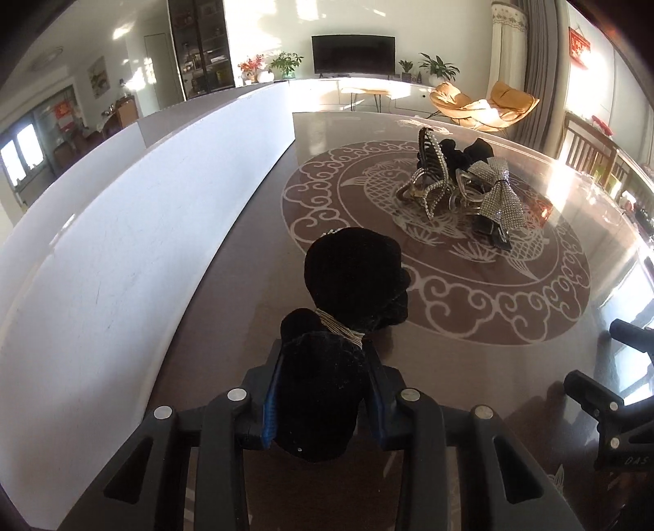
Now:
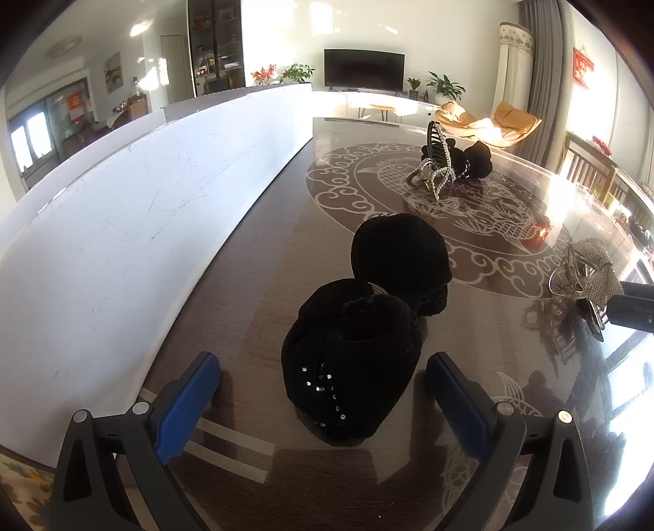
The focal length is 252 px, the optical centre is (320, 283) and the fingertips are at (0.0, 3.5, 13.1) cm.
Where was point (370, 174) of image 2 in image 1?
[356, 187]
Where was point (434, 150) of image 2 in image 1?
[428, 158]
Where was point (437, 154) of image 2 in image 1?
[432, 163]
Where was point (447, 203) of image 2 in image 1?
[444, 220]
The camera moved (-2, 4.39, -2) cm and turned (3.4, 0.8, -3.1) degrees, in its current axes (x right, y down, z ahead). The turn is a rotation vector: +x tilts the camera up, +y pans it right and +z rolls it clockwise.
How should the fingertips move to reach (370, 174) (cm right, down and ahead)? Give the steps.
Match in image 1: (356, 187)
Lens distortion: too large to triangulate
Estimated depth ~ 26.5 cm
Right of the camera ~ 5.8 cm
Down from the camera ~ -12.4 cm
Offset = (right, down, depth) - fingertips = (5.8, -12.4, 26.5) - (0.0, 3.5, 13.1) = (5.8, -15.9, 13.4) cm
Is that point where the fingertips would close? no
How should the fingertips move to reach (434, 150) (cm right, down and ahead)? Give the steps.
Match in image 1: (428, 158)
Lens distortion: too large to triangulate
Estimated depth ~ 20.6 cm
Right of the camera ~ 11.3 cm
Down from the camera ~ -13.2 cm
Offset = (right, down, depth) - fingertips = (11.3, -13.2, 20.6) - (0.0, 3.5, 13.1) = (11.3, -16.7, 7.5) cm
Is that point where the fingertips would close? no
